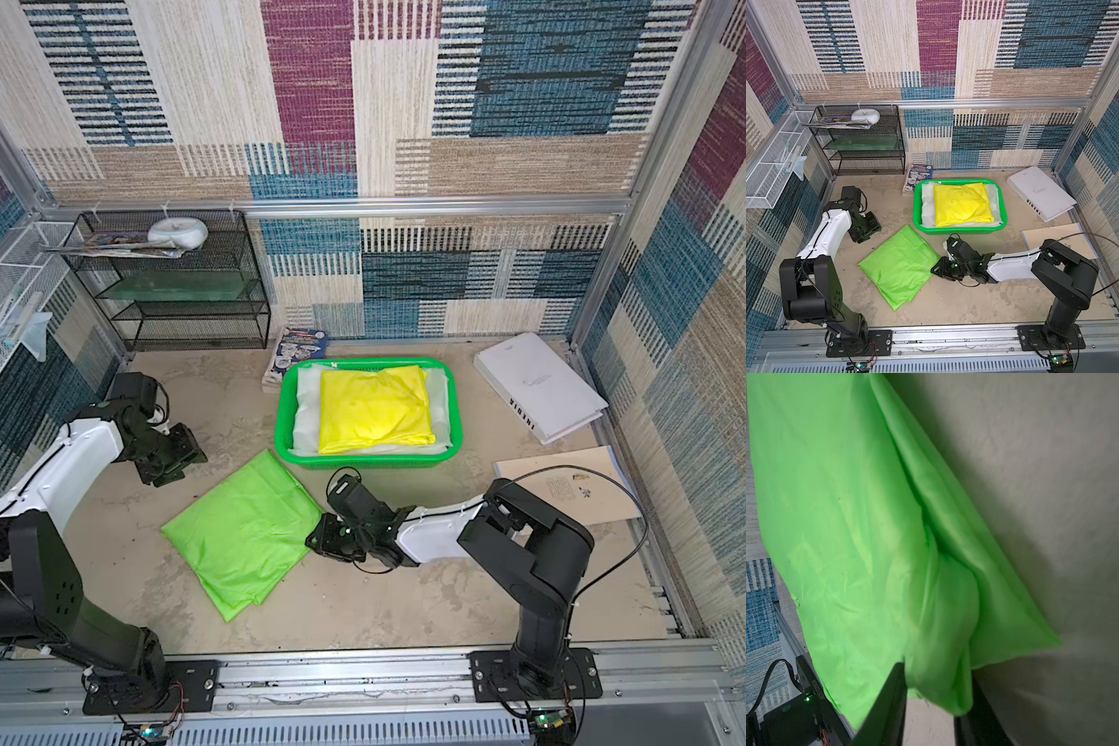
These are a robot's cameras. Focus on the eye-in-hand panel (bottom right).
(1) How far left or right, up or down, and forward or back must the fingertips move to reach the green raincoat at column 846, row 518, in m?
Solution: 0.040m left, 0.060m up and 0.031m forward.
